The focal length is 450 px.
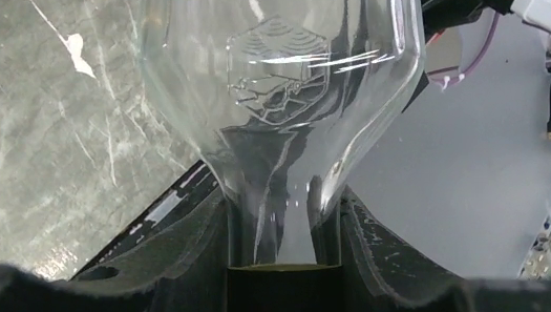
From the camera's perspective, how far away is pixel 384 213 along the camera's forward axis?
0.520m

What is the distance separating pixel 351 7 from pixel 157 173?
0.274 meters

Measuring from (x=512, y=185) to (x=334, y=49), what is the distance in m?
0.671

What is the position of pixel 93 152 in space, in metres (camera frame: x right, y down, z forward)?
(-0.133, -0.003, 0.344)

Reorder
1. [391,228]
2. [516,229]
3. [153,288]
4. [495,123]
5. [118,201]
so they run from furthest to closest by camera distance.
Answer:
[516,229] > [495,123] > [391,228] > [118,201] > [153,288]

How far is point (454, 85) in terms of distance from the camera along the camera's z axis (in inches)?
23.22

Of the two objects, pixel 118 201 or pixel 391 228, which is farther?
pixel 391 228

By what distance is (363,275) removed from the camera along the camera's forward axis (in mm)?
80

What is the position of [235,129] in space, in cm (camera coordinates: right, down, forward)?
(-1.1, -0.8, 13.0)

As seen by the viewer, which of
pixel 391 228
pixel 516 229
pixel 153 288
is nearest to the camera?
pixel 153 288

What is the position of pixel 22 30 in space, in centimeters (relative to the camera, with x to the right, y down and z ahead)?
(-17.1, -8.5, 31.5)

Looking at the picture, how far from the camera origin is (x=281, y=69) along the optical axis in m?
0.128

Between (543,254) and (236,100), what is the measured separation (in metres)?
0.788

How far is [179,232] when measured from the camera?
0.100 m

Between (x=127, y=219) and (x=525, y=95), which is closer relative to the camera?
(x=127, y=219)

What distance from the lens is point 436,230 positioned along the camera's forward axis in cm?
58.1

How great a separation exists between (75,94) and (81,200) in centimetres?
7.7

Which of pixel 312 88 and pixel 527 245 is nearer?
pixel 312 88

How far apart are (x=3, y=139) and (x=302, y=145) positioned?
26.3cm

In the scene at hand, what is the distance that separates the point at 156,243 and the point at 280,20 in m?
0.071

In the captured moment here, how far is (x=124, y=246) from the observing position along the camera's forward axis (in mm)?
360

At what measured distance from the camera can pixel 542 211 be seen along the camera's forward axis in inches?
29.54

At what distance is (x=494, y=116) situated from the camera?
0.651 metres
